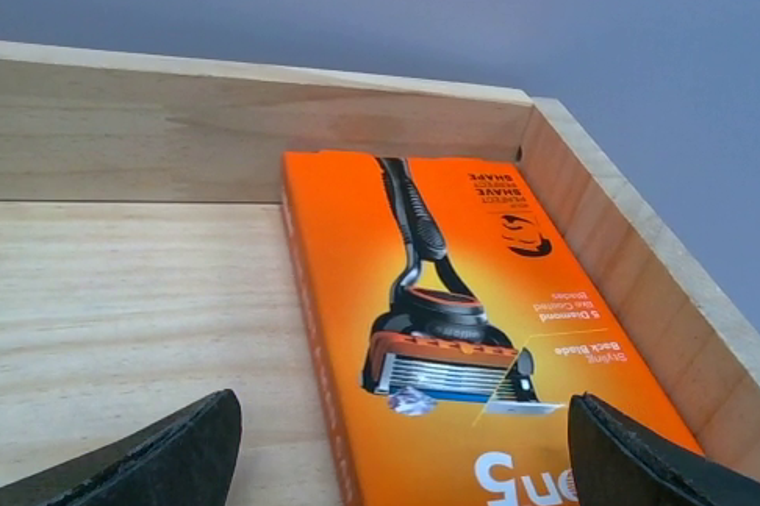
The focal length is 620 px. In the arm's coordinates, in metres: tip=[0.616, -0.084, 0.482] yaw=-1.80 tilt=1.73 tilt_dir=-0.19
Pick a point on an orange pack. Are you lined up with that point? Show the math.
Orange pack: at (458, 325)
Where the gripper would land if lowered straight down: (397, 434)
Error right in the picture ~ 0.016 m
Error up in the picture ~ 0.044 m
Picture right, in the arm's axes = (cos(yaw), sin(yaw)) = (cos(-1.80), sin(-1.80)) = (-0.227, -0.974)
Picture up, in the arm's axes = (-sin(yaw), cos(yaw)) = (0.974, -0.227)
Move = error right * picture right + error up * picture up = 0.016 * (-0.227, -0.974) + 0.044 * (0.974, -0.227) = (0.039, -0.026) m
Target = tip + move = (0.616, -0.084) + (0.039, -0.026) = (0.655, -0.110) m
Distance to move = sqrt(0.039**2 + (-0.026)**2) = 0.047 m
Lined up (within 0.02 m)? 0.047 >= 0.02, so no
